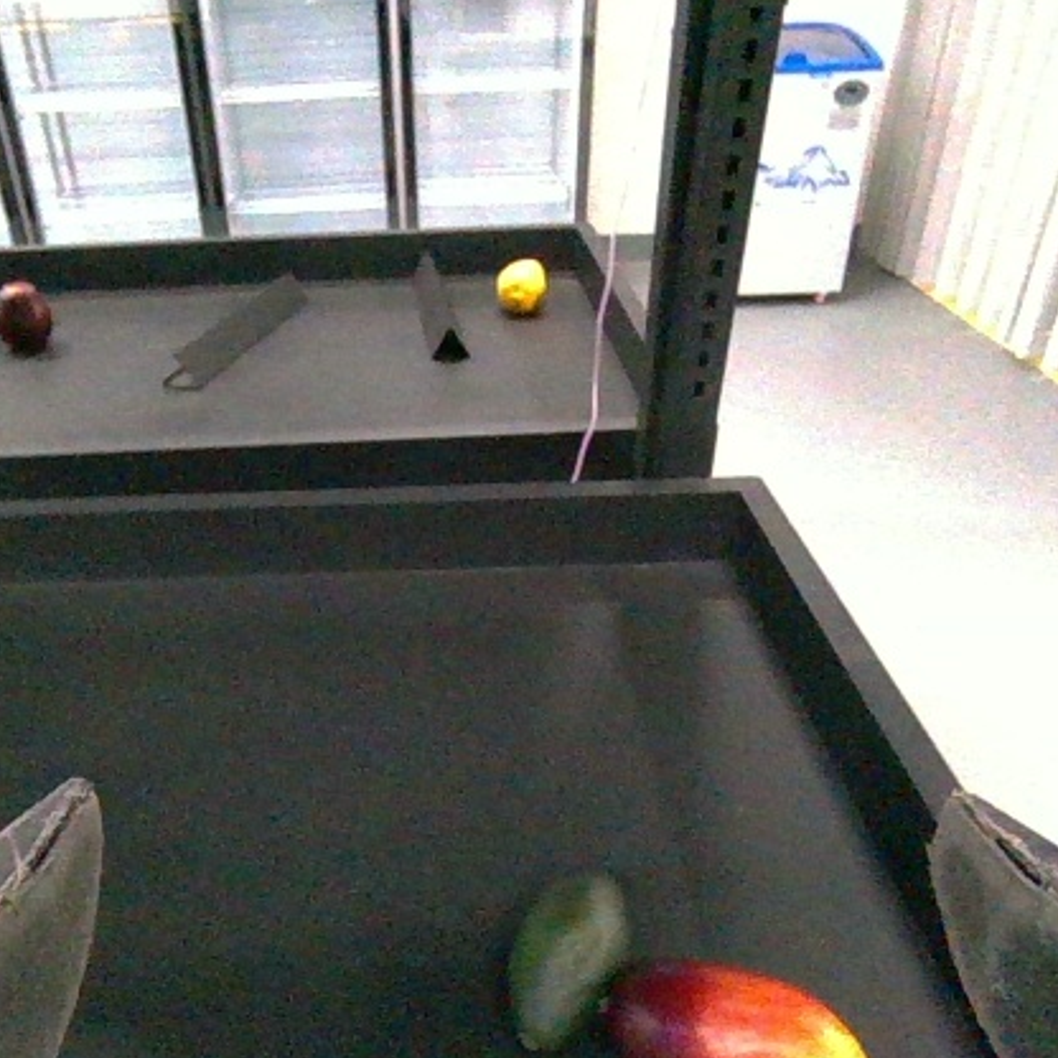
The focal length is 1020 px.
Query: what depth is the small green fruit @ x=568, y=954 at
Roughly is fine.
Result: 506 mm.
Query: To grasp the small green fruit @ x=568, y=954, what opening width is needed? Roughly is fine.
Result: 51 mm.
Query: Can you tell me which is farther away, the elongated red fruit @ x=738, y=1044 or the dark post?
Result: The dark post.
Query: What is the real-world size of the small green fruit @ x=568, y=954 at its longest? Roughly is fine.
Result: 95 mm.
